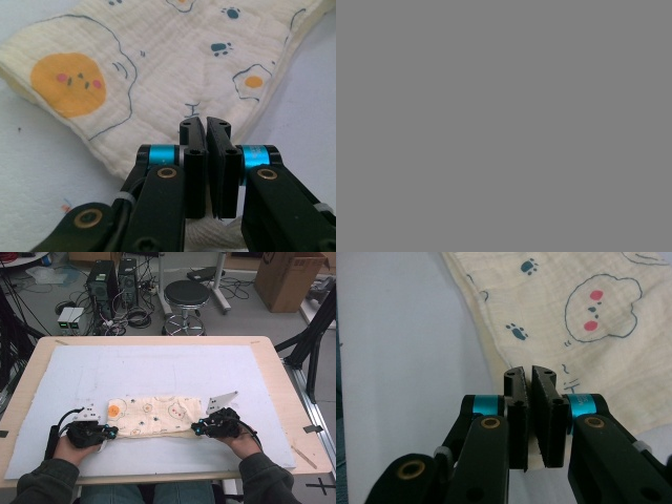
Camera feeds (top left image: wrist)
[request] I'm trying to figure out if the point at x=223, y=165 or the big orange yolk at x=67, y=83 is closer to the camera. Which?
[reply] the point at x=223, y=165
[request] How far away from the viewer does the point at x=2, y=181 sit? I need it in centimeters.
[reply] around 11.0 cm
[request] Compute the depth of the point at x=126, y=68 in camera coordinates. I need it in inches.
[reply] around 5.6 in
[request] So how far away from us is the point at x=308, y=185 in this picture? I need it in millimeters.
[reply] around 122 mm
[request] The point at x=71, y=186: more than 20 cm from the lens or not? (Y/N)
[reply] N
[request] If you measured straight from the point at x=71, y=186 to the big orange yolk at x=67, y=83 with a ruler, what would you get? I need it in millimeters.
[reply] around 54 mm
